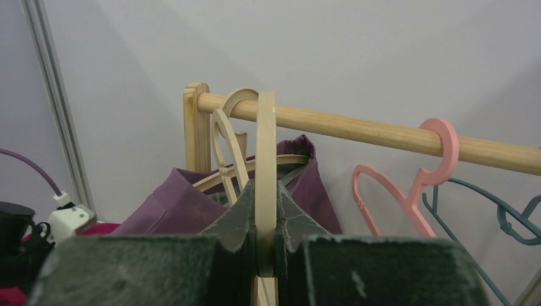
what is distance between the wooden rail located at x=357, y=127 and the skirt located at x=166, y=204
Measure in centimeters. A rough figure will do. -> approx 24 centimeters
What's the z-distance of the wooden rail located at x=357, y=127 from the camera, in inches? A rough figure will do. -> About 13 inches from the camera.
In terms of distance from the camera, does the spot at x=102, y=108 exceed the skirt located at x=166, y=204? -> Yep
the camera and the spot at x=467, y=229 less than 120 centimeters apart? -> Yep
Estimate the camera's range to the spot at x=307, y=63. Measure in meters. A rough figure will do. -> That's 0.54 meters.
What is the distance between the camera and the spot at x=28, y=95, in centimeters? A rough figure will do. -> 71 centimeters, roughly.
